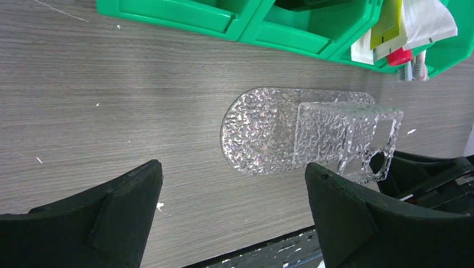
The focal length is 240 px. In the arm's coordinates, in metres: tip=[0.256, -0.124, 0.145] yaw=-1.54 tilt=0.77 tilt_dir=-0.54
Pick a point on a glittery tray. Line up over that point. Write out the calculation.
Glittery tray: at (260, 118)
Spot straight below the gripper: (177, 125)
Error right in the picture ≈ 0.106 m
Error up in the picture ≈ -0.001 m
Picture right, in the arm's axes = (cos(yaw), sin(yaw)) = (cos(-1.54), sin(-1.54)) = (0.031, -1.000)
Picture up, in the arm's axes = (-sin(yaw), cos(yaw)) = (1.000, 0.031)
Move = error right × picture right + error up × picture up = 0.106 × (0.031, -1.000) + (-0.001) × (1.000, 0.031) = (0.002, -0.106) m
Goal = tip + move = (0.256, -0.124) + (0.002, -0.106) = (0.258, -0.230) m
Distance to move = √(0.002² + (-0.106)²) = 0.106 m
Lined up before moving (within 0.02 m)? 0.106 ≥ 0.02, so no
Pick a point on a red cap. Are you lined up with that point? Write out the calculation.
Red cap: at (400, 57)
Spot straight below the gripper: (177, 125)
Error right in the picture ≈ 0.261 m
Error up in the picture ≈ 0.075 m
Picture right, in the arm's axes = (cos(yaw), sin(yaw)) = (cos(-1.54), sin(-1.54)) = (0.031, -1.000)
Picture up, in the arm's axes = (-sin(yaw), cos(yaw)) = (1.000, 0.031)
Move = error right × picture right + error up × picture up = 0.261 × (0.031, -1.000) + 0.075 × (1.000, 0.031) = (0.083, -0.259) m
Goal = tip + move = (0.256, -0.124) + (0.083, -0.259) = (0.339, -0.383) m
Distance to move = √(0.083² + (-0.259)²) = 0.272 m
Lined up (within 0.02 m)? 0.272 ≥ 0.02, so no
